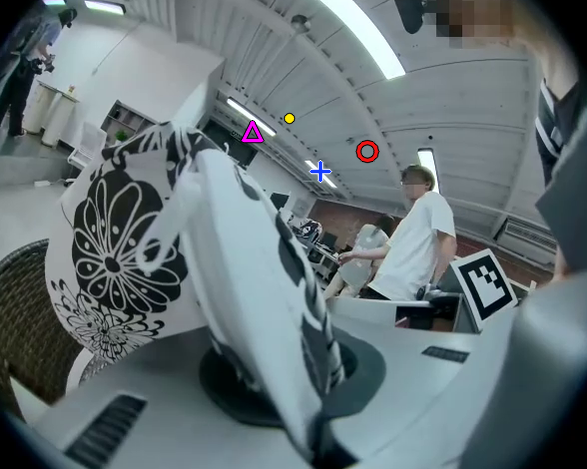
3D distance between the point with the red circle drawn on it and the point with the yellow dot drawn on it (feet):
5.8
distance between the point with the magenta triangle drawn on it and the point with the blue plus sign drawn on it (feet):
7.6
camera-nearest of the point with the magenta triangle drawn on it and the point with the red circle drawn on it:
point with the red circle drawn on it
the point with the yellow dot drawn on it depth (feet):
8.8
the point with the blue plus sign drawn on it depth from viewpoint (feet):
12.3
